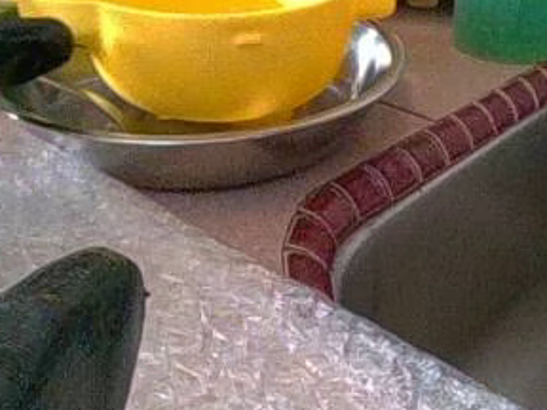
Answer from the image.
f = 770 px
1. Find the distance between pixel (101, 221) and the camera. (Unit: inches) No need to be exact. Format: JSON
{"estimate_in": 9}
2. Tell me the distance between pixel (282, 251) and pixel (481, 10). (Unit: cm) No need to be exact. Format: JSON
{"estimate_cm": 20}
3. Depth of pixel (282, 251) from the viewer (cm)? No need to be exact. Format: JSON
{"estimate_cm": 25}
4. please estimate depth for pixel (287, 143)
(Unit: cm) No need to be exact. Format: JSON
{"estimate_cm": 27}
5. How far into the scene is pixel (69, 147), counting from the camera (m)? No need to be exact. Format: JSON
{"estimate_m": 0.27}
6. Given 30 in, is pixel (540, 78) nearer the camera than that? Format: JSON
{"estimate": true}
